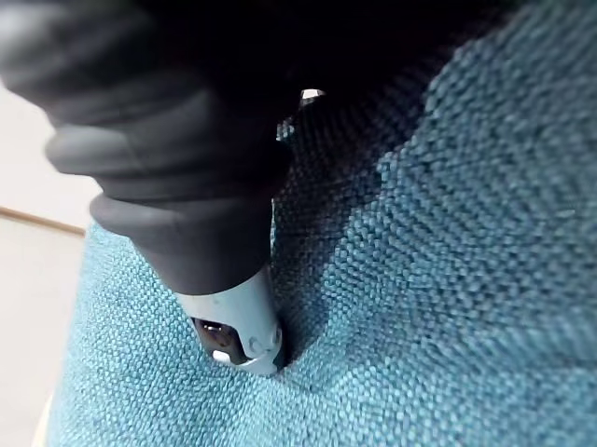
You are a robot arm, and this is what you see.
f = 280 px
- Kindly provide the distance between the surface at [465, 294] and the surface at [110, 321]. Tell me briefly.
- It's about 116 mm.
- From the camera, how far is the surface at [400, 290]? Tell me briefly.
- 69 mm from the camera.
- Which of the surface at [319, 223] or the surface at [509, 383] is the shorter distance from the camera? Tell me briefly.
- Looks like the surface at [509, 383].
